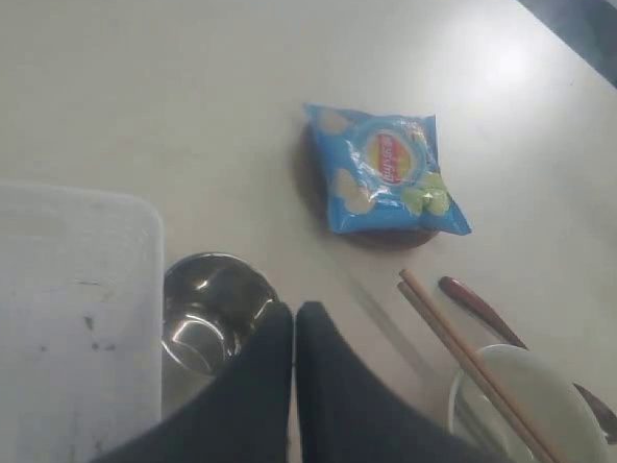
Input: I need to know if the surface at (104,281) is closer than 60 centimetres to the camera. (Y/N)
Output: Y
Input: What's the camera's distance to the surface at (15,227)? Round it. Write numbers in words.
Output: Twenty-nine centimetres
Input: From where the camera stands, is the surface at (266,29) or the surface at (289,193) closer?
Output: The surface at (289,193)
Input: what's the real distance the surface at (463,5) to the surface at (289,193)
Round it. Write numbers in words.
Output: Forty-nine centimetres
